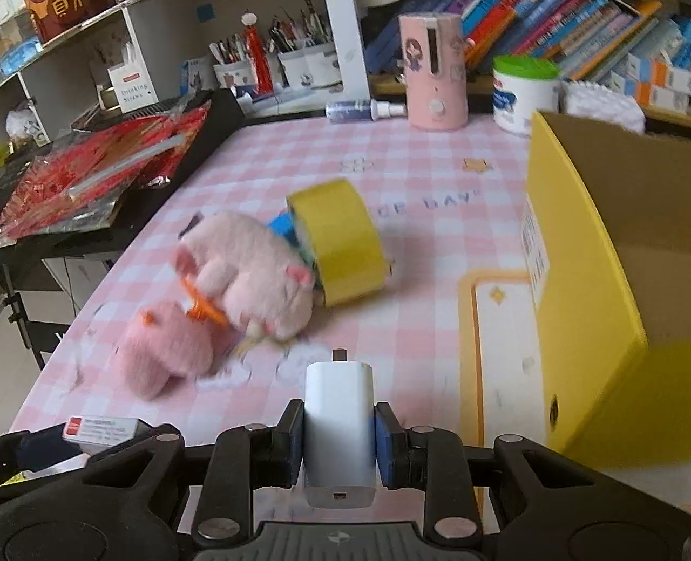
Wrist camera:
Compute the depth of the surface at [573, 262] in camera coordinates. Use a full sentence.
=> From the viewpoint of this photo, the surface at [573, 262] is 18.2 centimetres away.
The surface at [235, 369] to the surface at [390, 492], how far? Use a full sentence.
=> Going straight from the surface at [235, 369] to the surface at [390, 492] covers 14.1 centimetres.
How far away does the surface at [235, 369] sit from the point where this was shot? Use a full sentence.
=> In camera coordinates, the surface at [235, 369] has a depth of 27.2 centimetres.
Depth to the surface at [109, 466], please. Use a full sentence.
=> The camera's distance to the surface at [109, 466] comes out to 6.7 centimetres.
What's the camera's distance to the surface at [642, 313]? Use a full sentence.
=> The surface at [642, 313] lies at roughly 24.9 centimetres from the camera.
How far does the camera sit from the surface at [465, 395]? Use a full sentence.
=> From the lens, the surface at [465, 395] is about 23.1 centimetres away.
